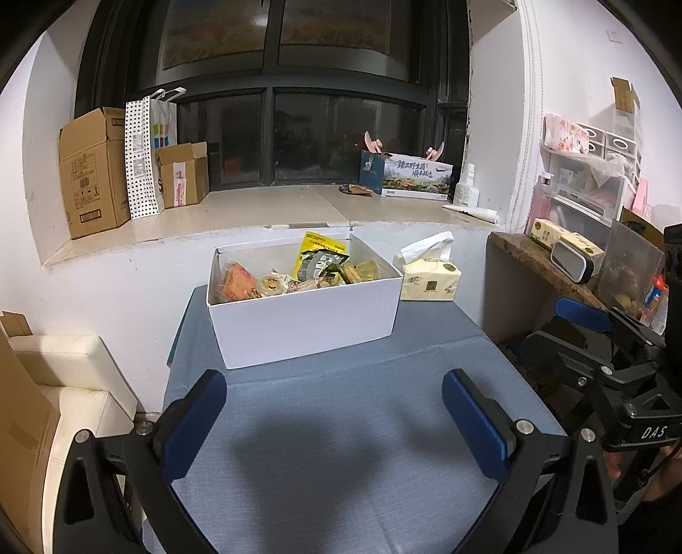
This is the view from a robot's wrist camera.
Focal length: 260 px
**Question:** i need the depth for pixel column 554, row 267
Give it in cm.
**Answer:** It's roughly 51.1 cm from the lens.

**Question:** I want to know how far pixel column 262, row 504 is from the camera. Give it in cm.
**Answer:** I'd say 20.3 cm.

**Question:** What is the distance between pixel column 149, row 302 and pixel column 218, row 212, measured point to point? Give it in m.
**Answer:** ~0.300 m

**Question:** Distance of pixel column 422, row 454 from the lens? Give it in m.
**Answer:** About 0.264 m from the camera.

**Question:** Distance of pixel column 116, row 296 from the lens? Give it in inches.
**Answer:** Close to 19.8 in.

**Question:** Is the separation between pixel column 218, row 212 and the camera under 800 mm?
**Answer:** Yes.

